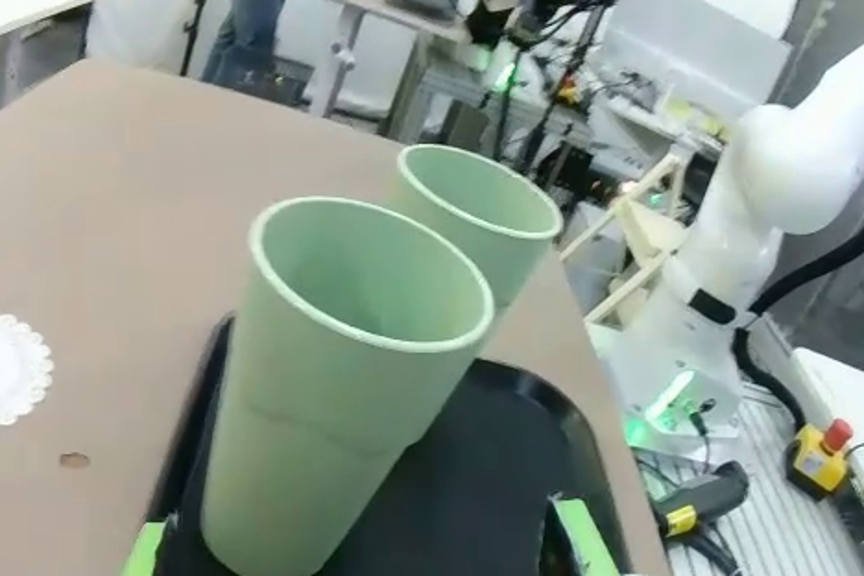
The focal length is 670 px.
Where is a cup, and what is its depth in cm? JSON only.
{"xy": [327, 324], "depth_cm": 18.9}
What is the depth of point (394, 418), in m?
0.215
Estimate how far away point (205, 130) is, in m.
0.663
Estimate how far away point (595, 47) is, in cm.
218.4
